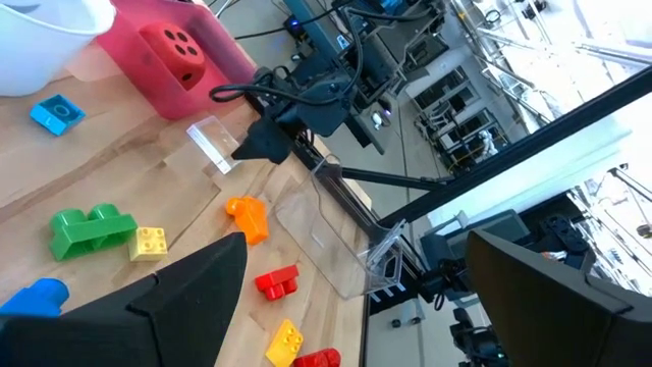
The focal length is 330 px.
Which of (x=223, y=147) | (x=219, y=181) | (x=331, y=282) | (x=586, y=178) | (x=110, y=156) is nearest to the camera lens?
(x=110, y=156)

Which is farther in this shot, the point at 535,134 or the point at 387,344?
the point at 387,344

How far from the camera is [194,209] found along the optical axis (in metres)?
0.453

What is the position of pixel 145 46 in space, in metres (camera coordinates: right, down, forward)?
(-0.253, -0.193, 0.450)

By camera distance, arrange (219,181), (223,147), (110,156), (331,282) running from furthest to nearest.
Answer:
(331,282) > (223,147) > (219,181) > (110,156)

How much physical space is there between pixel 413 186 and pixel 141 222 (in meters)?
0.583

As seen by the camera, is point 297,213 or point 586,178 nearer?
point 297,213

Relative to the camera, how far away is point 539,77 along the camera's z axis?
4.703 metres

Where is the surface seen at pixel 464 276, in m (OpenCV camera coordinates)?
(0.357, 0.237, 0.866)

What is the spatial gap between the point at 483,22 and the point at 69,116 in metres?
5.624

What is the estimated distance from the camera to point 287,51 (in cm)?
367.9

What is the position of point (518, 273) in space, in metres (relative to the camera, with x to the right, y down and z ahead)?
(0.047, 0.022, 0.081)

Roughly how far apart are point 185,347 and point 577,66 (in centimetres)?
581.8

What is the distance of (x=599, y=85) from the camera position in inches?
171.09

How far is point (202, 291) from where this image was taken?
77mm

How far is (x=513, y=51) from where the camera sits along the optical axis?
475.8 cm

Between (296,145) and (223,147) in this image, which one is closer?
(223,147)

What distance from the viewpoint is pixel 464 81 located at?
4.946 metres

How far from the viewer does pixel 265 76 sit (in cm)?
45.8

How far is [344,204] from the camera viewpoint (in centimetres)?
82.6

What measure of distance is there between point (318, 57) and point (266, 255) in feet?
2.702

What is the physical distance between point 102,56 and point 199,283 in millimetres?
529

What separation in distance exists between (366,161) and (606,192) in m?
3.190
